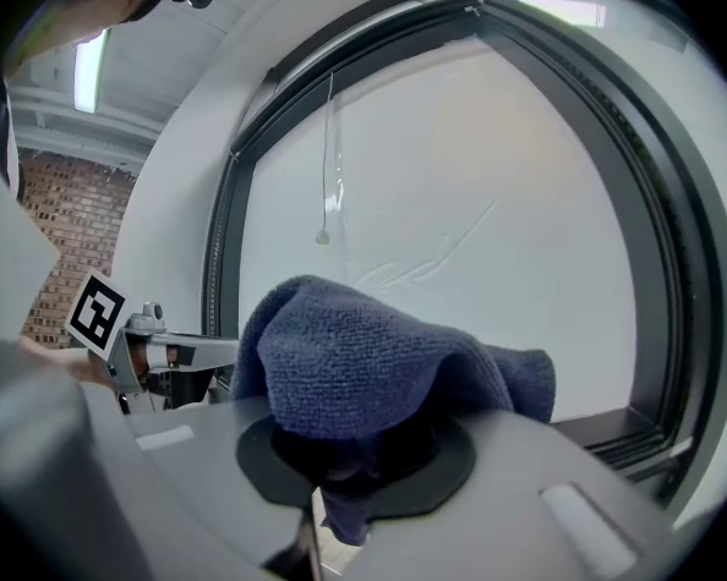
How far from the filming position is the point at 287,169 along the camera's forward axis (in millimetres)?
428

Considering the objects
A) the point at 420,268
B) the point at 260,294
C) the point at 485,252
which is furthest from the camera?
the point at 260,294

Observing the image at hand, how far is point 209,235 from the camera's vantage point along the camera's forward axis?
0.465m

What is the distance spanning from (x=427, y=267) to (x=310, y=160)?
0.378 meters

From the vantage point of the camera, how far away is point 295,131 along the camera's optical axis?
1.440ft

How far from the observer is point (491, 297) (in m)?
0.184

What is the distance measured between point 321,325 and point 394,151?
327 mm

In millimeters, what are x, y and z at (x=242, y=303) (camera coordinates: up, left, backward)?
(-39, 347, -477)

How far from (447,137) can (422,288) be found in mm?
234

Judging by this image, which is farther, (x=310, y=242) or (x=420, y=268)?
(x=310, y=242)

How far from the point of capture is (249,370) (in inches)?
2.68

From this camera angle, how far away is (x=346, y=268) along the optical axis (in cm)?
29.1

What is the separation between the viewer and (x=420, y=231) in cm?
23.5

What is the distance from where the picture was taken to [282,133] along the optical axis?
45.5 cm

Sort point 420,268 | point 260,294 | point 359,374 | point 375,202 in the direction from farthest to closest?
point 260,294 > point 375,202 > point 420,268 > point 359,374

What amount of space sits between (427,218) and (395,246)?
57 mm

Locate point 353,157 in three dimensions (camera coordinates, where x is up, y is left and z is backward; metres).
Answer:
(0.255, 0.019, -0.310)

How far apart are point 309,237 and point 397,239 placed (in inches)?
7.19

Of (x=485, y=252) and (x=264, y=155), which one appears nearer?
(x=485, y=252)

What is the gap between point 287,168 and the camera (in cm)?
43.0

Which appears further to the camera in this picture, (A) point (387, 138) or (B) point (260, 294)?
(B) point (260, 294)

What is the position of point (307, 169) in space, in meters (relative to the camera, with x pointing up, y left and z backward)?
(0.284, 0.129, -0.379)

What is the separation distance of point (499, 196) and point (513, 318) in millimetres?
147
